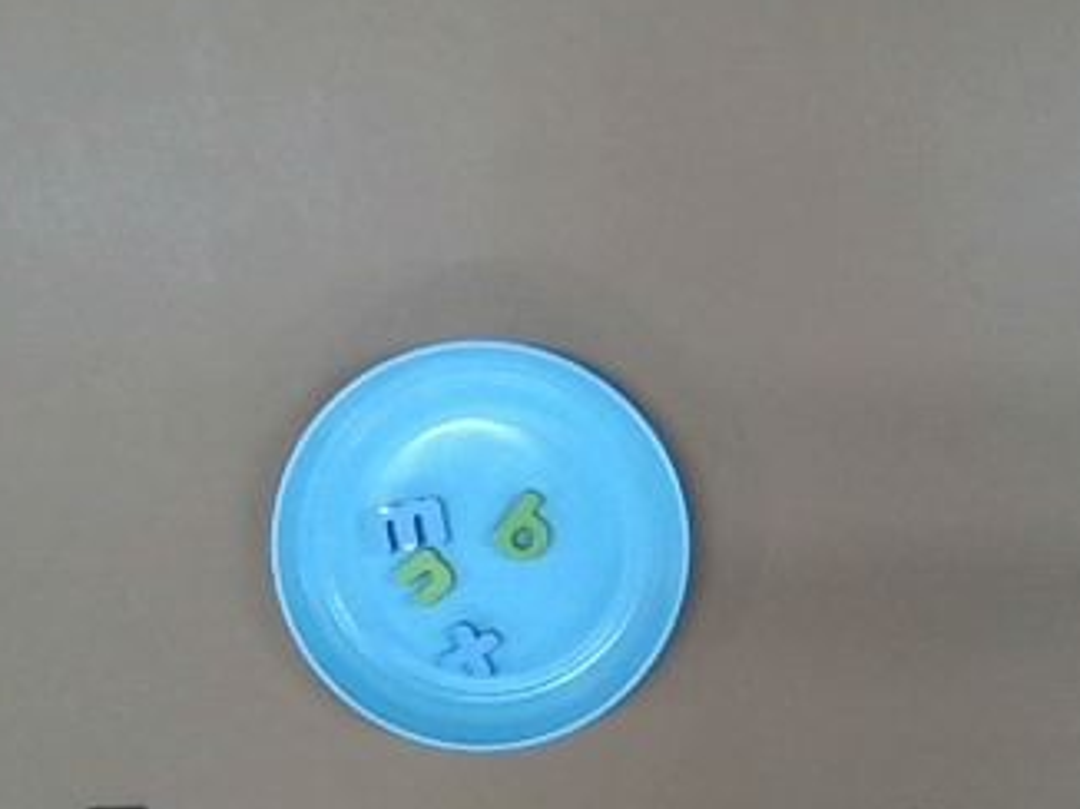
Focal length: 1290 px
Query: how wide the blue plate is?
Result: around 0.198 metres
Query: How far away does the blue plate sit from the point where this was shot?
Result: around 0.634 metres
